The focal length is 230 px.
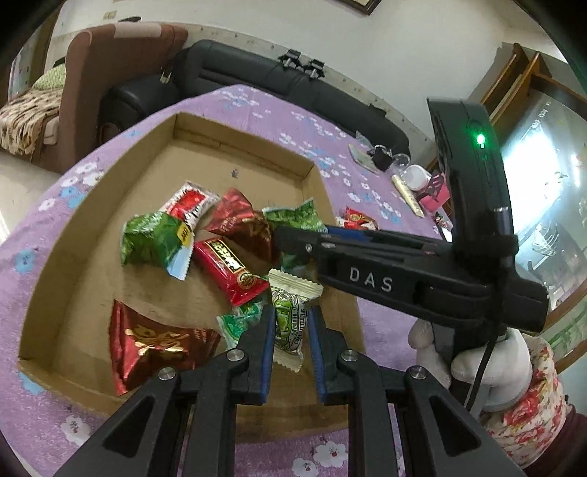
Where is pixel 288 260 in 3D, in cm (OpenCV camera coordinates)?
(-0.1, 0.5, 15.5)

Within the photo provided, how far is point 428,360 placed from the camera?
0.345 feet

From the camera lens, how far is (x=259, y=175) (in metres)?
0.262

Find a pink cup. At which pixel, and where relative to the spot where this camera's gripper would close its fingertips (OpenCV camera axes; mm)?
(431, 202), offset (426, -186, 436)

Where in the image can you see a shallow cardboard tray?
[70,235]

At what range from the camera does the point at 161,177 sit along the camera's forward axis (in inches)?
7.34

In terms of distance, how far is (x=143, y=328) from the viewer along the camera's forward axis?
0.092 m

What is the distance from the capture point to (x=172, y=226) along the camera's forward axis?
12.8 cm

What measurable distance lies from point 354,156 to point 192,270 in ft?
1.678

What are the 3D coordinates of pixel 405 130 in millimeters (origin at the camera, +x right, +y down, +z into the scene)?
(946, -1010, 1473)

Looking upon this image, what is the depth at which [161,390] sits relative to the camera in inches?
2.09

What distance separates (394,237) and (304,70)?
1.557m

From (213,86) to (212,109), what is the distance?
1.116m

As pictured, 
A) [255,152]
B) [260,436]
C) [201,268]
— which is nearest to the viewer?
[260,436]

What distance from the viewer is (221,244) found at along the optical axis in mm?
152

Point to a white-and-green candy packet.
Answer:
(292, 316)

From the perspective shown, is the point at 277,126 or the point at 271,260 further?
the point at 277,126

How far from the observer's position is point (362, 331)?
0.473 ft

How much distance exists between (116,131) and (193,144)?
3.526 ft

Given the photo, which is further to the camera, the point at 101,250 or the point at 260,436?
the point at 101,250
